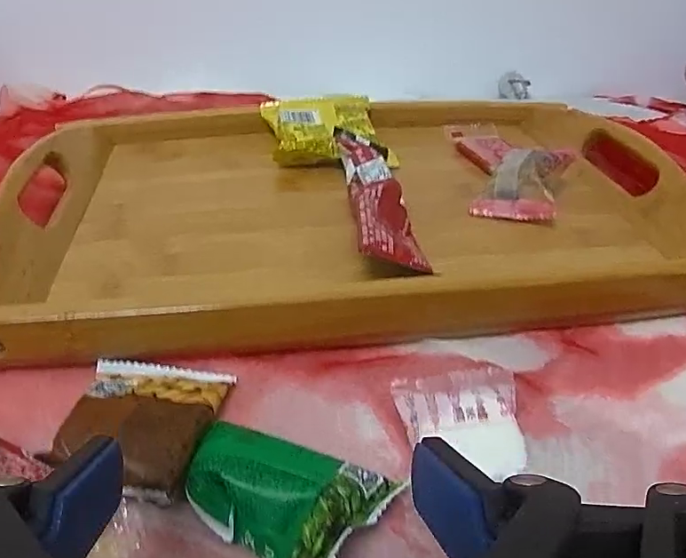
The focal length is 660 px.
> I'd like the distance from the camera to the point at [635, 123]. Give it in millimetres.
Around 578mm
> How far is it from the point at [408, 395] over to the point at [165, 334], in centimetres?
Around 9.2cm
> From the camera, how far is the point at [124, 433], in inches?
Around 7.7in
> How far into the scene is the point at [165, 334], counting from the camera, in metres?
Around 0.240m
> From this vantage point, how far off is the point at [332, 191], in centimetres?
Around 37.0cm
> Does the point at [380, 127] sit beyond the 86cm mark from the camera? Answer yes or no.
No
